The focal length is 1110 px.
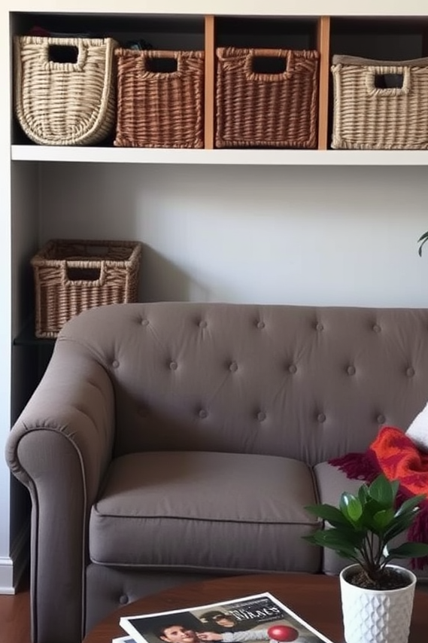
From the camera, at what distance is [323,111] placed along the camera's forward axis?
3.06 meters

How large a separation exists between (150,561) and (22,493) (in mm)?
883

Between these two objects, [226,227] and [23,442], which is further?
[226,227]

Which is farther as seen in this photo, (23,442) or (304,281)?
(304,281)

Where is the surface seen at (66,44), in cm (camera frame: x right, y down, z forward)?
(-41, -77, 306)

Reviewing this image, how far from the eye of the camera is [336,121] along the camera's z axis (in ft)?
10.0

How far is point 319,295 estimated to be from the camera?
3.47m

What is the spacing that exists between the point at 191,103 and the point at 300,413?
912 millimetres

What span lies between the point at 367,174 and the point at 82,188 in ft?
2.93

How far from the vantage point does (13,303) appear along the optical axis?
3.18 metres

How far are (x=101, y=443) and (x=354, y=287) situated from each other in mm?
1066

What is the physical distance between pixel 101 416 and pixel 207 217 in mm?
885

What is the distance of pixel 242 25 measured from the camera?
129 inches

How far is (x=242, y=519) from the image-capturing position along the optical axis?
2554mm

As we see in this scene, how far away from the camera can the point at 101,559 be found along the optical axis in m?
2.58

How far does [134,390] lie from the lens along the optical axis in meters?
3.08

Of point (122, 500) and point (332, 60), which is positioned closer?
point (122, 500)

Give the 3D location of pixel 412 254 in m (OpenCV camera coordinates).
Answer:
(0.62, -0.21, 3.43)

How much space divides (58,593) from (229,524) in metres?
0.44

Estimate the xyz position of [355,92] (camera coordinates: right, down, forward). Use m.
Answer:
(0.39, -0.63, 3.03)

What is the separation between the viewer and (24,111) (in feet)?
10.1
